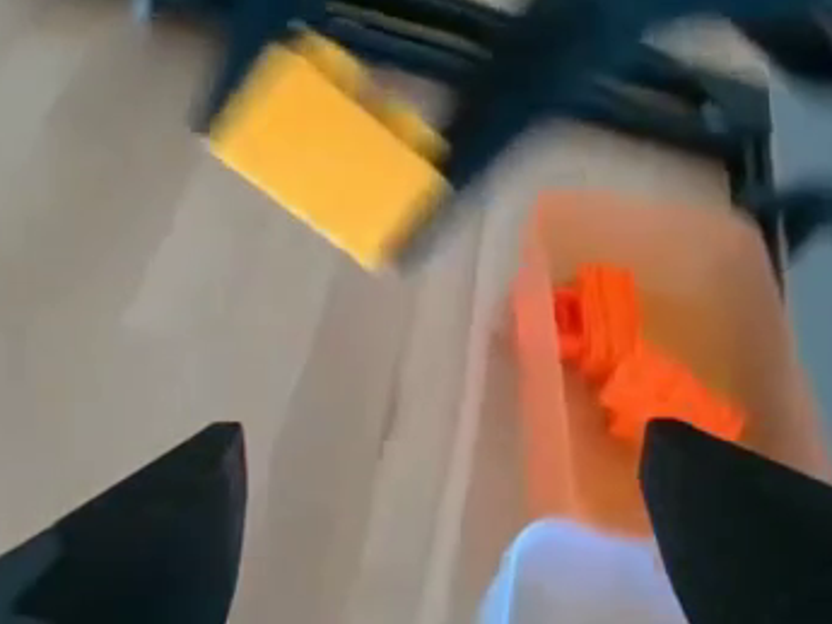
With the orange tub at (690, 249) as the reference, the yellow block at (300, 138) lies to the left in the picture.
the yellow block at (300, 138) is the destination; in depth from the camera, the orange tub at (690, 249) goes closer
